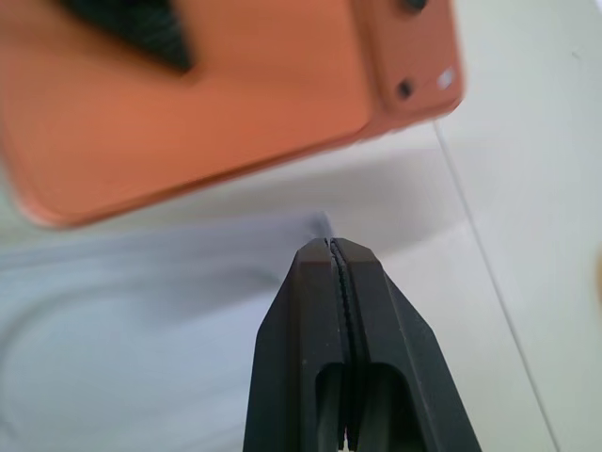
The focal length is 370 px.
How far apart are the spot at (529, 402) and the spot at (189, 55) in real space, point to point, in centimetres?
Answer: 27.3 cm.
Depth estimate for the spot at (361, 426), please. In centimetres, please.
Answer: 6.3 cm.
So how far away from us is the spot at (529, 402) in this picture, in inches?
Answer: 9.2 in.
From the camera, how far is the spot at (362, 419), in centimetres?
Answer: 6.2 cm.
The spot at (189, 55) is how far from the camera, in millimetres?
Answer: 107 mm.
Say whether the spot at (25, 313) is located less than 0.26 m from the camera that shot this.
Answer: Yes.
